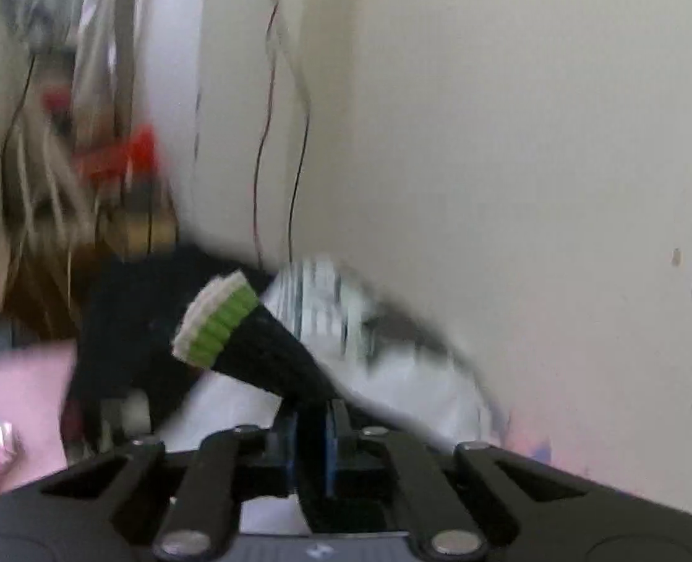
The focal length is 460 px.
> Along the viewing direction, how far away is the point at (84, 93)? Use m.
Around 0.760 metres.
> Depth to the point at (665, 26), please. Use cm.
Around 21.3 centimetres.
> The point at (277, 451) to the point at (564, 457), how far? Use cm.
Around 36.3 centimetres.
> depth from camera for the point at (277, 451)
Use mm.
Around 84 millimetres.
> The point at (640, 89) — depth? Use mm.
Around 244 millimetres.
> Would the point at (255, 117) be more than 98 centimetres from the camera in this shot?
No.
